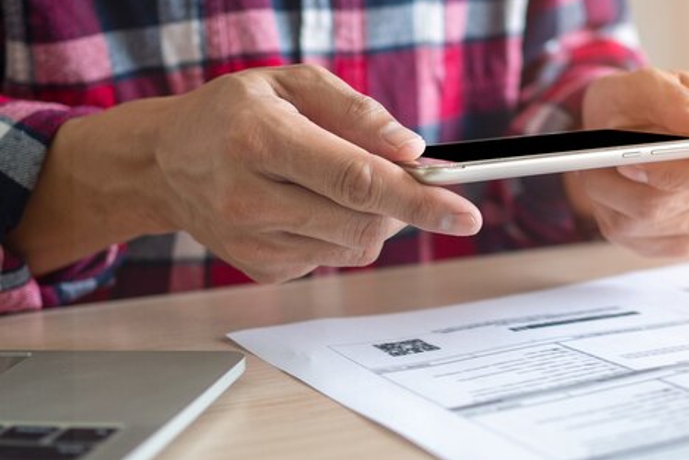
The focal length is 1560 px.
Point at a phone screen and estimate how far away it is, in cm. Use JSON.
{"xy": [541, 143], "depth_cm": 69.7}
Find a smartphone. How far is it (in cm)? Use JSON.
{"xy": [554, 155], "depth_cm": 67.9}
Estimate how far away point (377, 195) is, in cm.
66.3
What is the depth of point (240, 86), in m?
0.694
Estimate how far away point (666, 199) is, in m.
0.820
